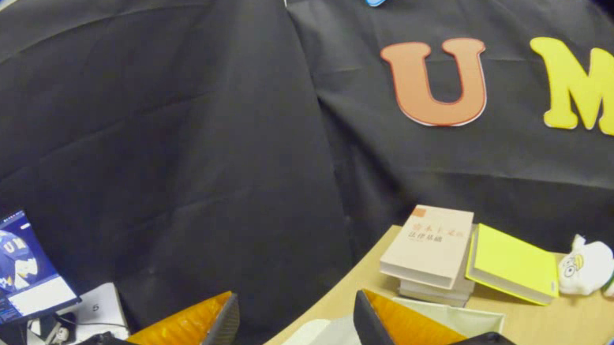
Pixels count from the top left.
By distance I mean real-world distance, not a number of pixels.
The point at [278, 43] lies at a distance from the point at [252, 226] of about 73.0 cm.
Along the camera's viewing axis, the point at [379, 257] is 65.0 cm out.
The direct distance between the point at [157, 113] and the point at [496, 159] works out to 98.1 cm.
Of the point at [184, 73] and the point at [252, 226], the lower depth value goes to the point at [184, 73].
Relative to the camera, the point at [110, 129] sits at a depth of 52.8 cm.
